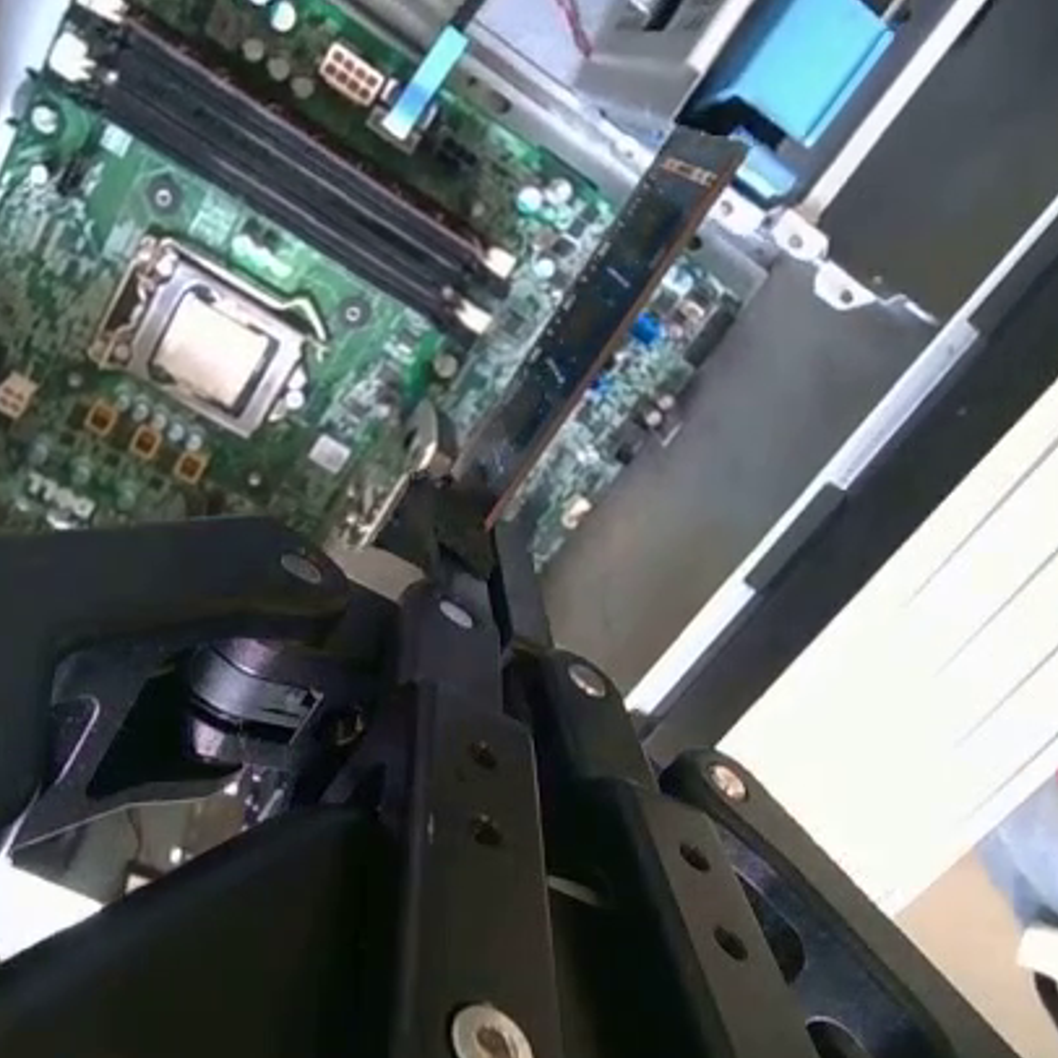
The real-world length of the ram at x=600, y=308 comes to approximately 6 cm.
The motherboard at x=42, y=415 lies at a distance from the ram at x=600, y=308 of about 29 cm.
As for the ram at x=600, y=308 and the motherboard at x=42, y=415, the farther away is the motherboard.
